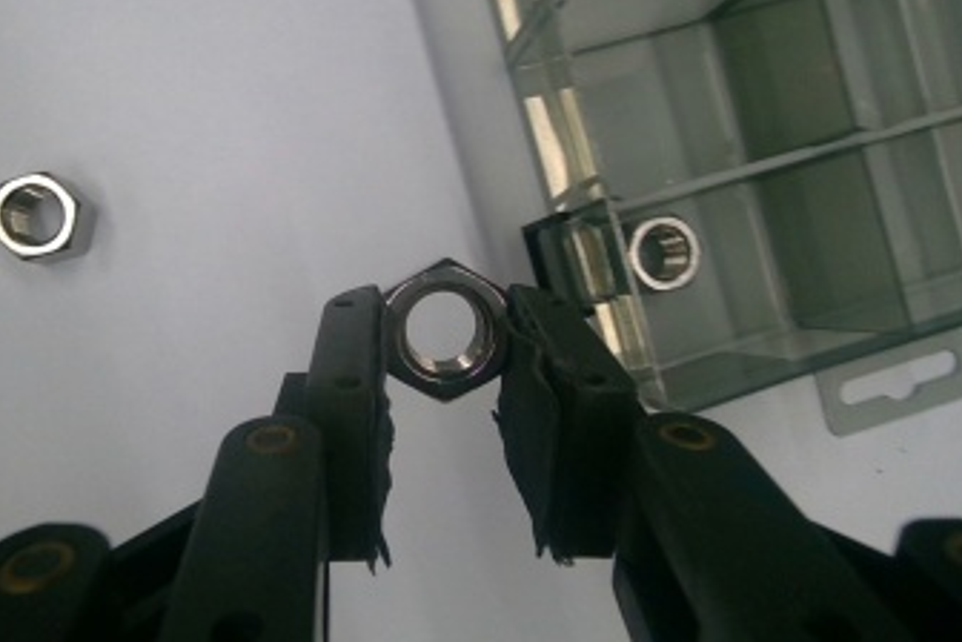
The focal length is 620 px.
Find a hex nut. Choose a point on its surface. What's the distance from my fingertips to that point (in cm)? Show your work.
Where the fingertips would meet: at (440, 334), depth ≈ 11.2 cm
Hex nut: at (32, 190), depth ≈ 15.9 cm
Forward = object depth - fingertip depth = 15.9 - 11.2 = 4.7 cm
Right of the fingertips ≈ -10.1 cm
Down from the fingertips ≈ -3.4 cm
Total distance = √(forward² + right² + down²) = √(4.7² + (-10.1)² + (-3.4)²) = 11.6 cm
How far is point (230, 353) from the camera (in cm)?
17.0
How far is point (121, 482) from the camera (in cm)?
16.7
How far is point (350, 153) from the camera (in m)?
0.17
